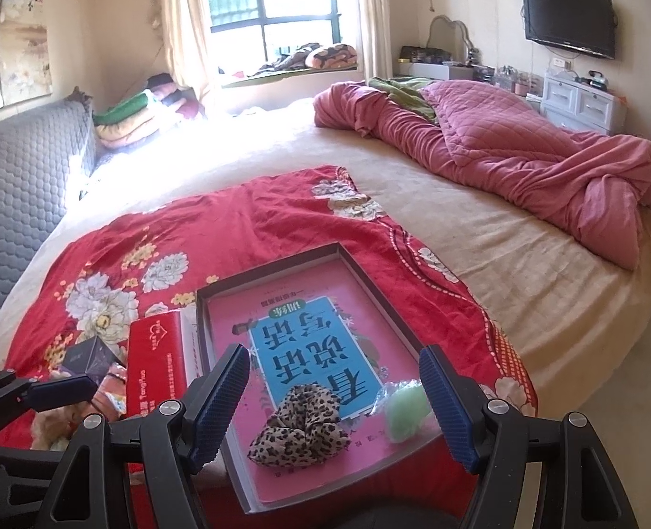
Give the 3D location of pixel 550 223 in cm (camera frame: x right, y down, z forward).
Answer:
(47.3, -9.0, 48.0)

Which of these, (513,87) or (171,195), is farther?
(513,87)

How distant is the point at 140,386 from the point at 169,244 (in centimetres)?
41.8

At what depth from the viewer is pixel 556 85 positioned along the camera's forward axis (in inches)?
45.72

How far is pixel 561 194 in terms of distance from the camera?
1.492 feet

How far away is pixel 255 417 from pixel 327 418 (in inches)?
3.53

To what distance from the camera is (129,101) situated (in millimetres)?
1390

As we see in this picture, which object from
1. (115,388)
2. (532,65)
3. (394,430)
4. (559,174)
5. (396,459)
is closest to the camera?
(396,459)

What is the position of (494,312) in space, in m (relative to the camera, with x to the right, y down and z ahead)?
(0.224, 0.063, 0.340)

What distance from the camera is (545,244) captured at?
1.413ft

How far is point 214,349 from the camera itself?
344mm

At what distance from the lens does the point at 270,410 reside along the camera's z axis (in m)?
0.280

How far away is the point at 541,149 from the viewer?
1.823 feet

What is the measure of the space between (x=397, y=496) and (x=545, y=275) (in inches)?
15.31

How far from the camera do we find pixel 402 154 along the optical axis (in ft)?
2.718

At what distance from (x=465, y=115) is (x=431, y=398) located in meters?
0.866

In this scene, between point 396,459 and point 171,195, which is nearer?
point 396,459

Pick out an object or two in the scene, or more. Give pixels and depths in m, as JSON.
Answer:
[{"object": "leopard-print scrunchie", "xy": [295, 429], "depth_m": 0.231}, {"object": "shallow grey tray", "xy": [266, 272], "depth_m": 0.422}, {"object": "red tissue pack", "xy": [158, 363], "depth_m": 0.240}]
